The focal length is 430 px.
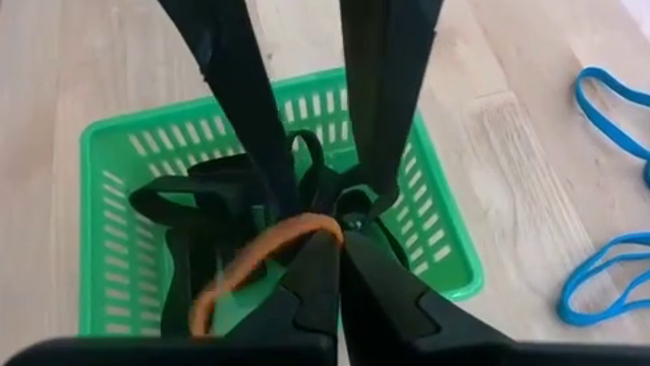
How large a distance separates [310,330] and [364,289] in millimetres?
20

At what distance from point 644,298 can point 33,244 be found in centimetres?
31.3

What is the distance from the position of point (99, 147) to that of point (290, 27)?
6.03 inches

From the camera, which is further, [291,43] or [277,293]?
[291,43]

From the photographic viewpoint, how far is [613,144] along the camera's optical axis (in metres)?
0.246

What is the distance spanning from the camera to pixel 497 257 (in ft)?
0.729

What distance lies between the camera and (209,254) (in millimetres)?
209

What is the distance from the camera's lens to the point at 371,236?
0.203 m

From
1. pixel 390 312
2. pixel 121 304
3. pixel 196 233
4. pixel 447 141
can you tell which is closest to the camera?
pixel 390 312

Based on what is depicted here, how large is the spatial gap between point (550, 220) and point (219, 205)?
17.0cm

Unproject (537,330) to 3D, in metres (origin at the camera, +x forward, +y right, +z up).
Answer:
(0.208, 0.100, -0.069)

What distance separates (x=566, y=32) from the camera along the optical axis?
0.279 metres

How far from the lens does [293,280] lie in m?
0.076

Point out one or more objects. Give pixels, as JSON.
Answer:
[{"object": "orange band", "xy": [259, 256]}]

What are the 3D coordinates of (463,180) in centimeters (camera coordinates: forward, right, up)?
(24.0, 7.5, 0.2)

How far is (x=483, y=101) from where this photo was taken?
0.853 ft

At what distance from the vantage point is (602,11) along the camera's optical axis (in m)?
0.286

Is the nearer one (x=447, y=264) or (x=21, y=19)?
(x=447, y=264)
